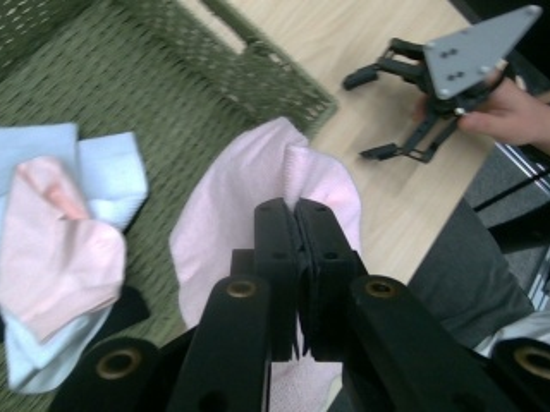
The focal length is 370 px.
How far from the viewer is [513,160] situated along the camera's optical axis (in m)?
1.502

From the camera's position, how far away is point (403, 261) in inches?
16.88

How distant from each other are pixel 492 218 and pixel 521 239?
816mm

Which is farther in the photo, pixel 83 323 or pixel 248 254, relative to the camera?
pixel 83 323

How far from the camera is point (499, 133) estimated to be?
38.0 cm

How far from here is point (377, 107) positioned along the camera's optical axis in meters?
0.449

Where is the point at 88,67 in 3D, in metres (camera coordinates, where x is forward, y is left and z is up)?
(0.342, 0.176, 0.131)

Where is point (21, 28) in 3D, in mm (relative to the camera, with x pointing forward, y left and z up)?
(305, 217, 152)

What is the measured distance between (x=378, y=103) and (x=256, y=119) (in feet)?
0.533

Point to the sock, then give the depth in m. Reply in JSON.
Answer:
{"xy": [234, 206], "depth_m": 0.162}

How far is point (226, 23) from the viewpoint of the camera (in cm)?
29.2

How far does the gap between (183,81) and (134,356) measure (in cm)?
35.4

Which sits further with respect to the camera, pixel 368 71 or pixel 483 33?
pixel 368 71

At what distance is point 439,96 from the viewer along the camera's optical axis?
0.354 metres

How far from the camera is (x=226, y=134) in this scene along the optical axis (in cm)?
37.6

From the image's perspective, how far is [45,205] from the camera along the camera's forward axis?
0.882 ft

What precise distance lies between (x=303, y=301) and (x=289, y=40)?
39.8 centimetres

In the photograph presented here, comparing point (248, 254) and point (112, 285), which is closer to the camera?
point (248, 254)
